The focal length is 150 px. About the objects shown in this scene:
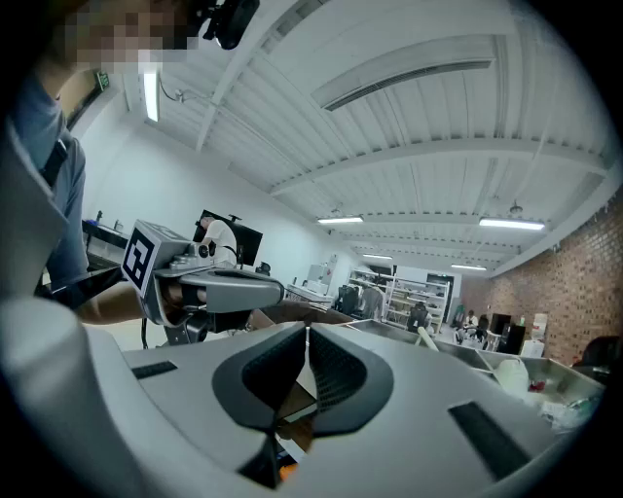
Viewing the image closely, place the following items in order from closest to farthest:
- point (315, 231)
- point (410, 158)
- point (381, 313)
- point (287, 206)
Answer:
point (410, 158), point (381, 313), point (287, 206), point (315, 231)

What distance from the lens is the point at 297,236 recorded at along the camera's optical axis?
3902 mm

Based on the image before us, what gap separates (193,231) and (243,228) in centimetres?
93.4

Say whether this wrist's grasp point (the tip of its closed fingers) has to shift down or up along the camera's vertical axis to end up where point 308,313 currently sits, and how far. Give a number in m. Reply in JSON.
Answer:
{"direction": "down", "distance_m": 0.270}

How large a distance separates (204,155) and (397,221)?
4026 mm

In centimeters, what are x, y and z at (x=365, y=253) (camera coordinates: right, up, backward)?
(169.9, -17.2, -444.1)

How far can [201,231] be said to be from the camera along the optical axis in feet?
6.309

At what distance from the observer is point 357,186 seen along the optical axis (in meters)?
2.420

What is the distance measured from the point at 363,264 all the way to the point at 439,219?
8.862 ft

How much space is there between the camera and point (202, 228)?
193.2cm

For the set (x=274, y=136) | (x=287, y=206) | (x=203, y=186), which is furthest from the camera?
(x=287, y=206)

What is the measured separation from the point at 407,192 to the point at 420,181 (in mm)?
340

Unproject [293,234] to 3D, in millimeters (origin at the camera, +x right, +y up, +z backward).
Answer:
(-473, 342, -3799)

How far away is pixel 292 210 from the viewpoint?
12.249 feet

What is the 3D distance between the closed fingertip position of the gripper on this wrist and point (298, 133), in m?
2.186

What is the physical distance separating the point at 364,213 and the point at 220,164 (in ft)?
10.736

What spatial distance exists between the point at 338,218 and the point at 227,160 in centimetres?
258.7

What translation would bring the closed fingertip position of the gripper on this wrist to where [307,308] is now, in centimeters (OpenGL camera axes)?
(-1.4, -24.3, -57.3)

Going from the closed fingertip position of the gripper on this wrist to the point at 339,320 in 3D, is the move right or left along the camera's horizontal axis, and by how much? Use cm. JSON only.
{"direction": "right", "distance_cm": 13.3}

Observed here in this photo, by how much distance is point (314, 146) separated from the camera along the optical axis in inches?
70.65

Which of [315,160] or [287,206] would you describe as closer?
[315,160]

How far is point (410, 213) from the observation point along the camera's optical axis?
2.634 metres

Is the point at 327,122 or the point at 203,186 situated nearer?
the point at 327,122

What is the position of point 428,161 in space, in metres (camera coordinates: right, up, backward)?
(1.472, 1.081, -1.387)

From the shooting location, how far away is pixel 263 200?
10.309 feet

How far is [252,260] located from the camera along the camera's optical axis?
2.702m

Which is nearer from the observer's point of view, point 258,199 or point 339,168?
point 339,168
